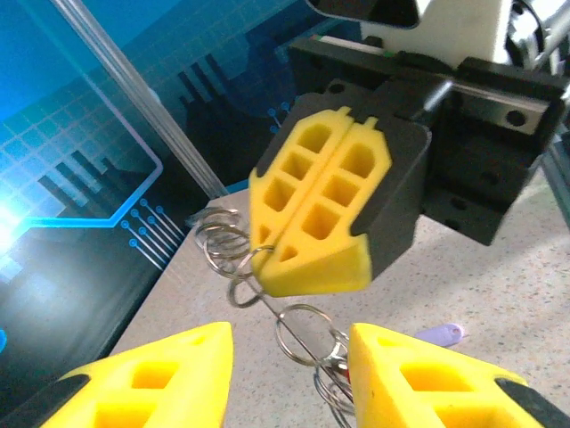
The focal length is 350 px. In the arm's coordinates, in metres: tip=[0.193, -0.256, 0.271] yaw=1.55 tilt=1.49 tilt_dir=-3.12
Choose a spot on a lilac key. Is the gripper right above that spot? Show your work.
Lilac key: at (446, 334)
Spot straight below the gripper: below the image
Gap right in the image ≈ 0.032 m
Gap up in the image ≈ 0.165 m
Image right, in the arm's axes = (cos(yaw), sin(yaw)) = (cos(1.55), sin(1.55)) = (0.021, 1.000)
Image up, in the arm's axes = (-sin(yaw), cos(yaw)) = (-1.000, 0.021)
Move = gap right · image right + gap up · image up = 0.032 · (0.021, 1.000) + 0.165 · (-1.000, 0.021) = (-0.164, 0.035) m
Goal = tip + move = (0.193, -0.256) + (-0.164, 0.035) = (0.029, -0.221) m
Distance to move = √((-0.164)² + 0.035²) = 0.168 m
Lined up (within 0.02 m)? 0.168 ≥ 0.02, so no
